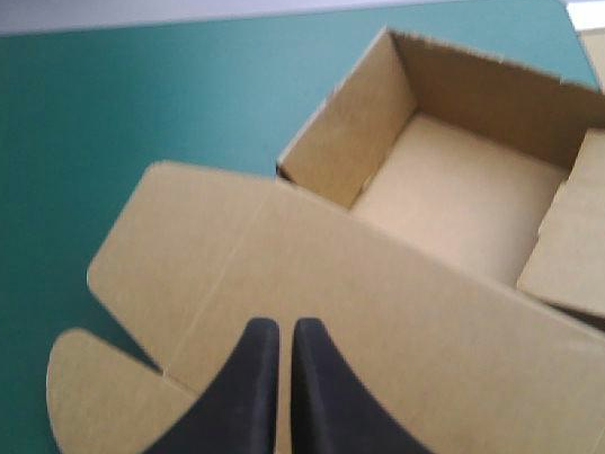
* **the spot at [149, 157] distance from lens:** 578mm
* **the spot at [67, 178] camera range:** 573mm
* **sensor-to-spot at [23, 208] distance:** 560mm
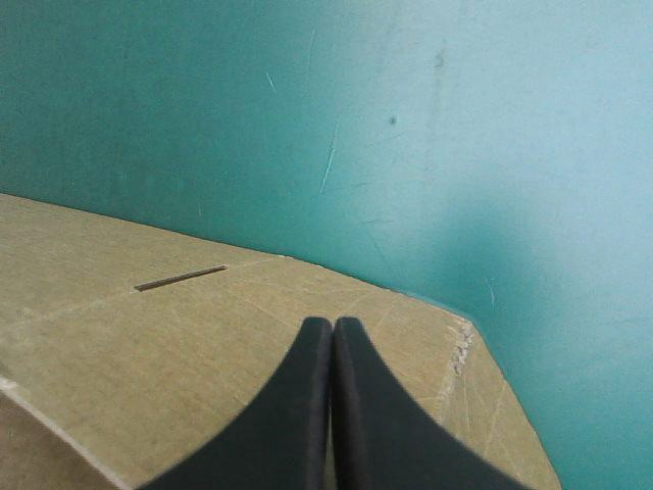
* **the spot at [18, 196] distance from lens:** 351mm
* **the spot at [55, 124] camera range:** 339mm
* **sensor-to-spot at [425, 135] distance:** 265mm
